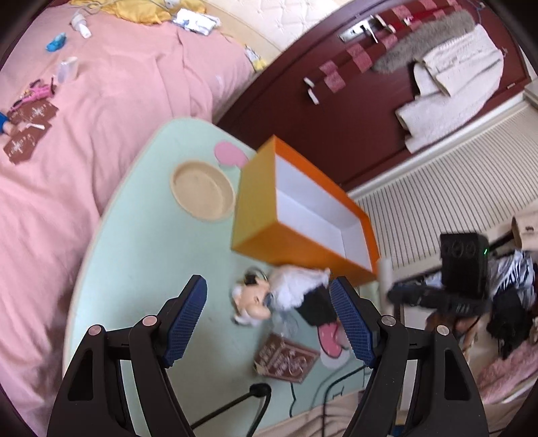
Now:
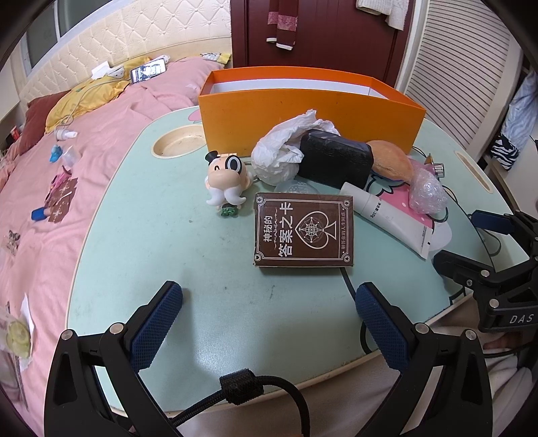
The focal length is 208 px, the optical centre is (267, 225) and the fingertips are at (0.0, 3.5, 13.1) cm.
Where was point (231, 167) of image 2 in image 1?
[266, 305]
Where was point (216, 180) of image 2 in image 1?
[253, 312]
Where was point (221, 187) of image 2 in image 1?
[254, 317]
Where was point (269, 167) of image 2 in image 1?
[285, 307]
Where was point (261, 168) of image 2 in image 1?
[280, 307]
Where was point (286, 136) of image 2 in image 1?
[306, 289]
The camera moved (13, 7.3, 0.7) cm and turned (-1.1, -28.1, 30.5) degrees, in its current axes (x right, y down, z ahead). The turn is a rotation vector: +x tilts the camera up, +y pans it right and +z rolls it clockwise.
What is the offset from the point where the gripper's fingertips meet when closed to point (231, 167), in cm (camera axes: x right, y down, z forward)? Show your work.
Match in image 1: (266, 305)
Lens distortion: small
Without the rotation = (266, 305) rotated by (1.1, 28.1, -30.5) degrees = (422, 272)
Shift in x = 422 - 231 = 191 px
Pixels from centre = 422 - 267 = 155 px
Depth = (focal length * move right - pixels from centre * move ahead) / shift = (208 * 13 - 155 * 0.7) / 191 = (2704 - 108.5) / 191 = 2595.5 / 191 = 13.6 cm
Right of the camera = (x - centre x) * depth / focal length = (231 - 267) * 13.6 / 208 = -2.4 cm
Down from the camera = (y - centre y) * depth / focal length = (167 - 225) * 13.6 / 208 = -3.8 cm
Offset = (right, down, depth) - fingertips = (-2.4, -3.8, 13.6) - (0.0, 3.5, 13.1) = (-2.4, -7.3, 0.5) cm
Between the fingers? no
